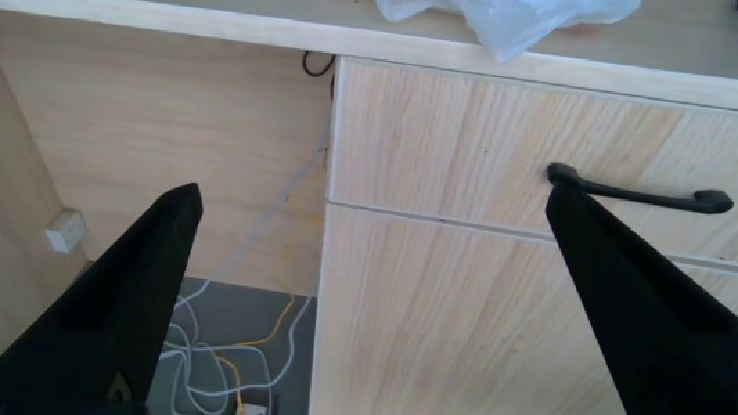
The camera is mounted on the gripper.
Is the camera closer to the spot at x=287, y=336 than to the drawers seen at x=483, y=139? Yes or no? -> No
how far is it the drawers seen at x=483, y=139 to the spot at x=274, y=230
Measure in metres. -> 0.868
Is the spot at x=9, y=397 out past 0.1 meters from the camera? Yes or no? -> No
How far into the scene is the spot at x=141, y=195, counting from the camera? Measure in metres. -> 1.082
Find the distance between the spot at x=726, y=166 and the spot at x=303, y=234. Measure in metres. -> 0.900
